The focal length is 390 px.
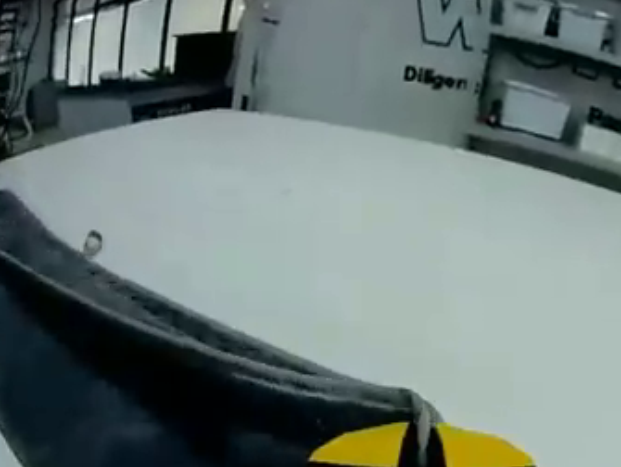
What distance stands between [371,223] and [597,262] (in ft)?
0.94

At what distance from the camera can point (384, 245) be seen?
398mm

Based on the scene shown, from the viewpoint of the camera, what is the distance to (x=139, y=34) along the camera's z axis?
4.28 meters

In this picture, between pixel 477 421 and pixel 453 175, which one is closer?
pixel 477 421

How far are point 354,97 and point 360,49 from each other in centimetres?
36.0

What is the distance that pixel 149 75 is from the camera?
303.4 cm

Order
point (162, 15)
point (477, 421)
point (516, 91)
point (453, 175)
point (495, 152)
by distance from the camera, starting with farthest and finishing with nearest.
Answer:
point (162, 15)
point (495, 152)
point (516, 91)
point (453, 175)
point (477, 421)

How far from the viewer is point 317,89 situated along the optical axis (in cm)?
278.3

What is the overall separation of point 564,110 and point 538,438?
2191 mm

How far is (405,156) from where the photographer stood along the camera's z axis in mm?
793

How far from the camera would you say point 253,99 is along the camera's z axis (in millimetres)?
2905

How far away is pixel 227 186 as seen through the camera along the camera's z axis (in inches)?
21.50

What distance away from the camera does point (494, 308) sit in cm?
29.7

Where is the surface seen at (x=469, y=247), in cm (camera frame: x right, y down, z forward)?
(17.4, 1.5, 40.5)

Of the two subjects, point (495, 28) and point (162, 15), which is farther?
point (162, 15)

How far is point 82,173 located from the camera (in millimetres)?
592

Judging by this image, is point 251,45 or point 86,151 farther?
point 251,45

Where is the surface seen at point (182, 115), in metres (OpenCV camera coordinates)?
(-0.422, -0.366, 1.169)

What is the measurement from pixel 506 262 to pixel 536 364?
0.17 meters

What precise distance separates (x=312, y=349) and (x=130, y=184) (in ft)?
1.40

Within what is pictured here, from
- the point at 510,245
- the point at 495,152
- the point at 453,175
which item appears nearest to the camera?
the point at 510,245

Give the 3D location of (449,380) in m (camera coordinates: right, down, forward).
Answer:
(0.084, 0.093, 0.222)

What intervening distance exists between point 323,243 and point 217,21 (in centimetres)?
414.0
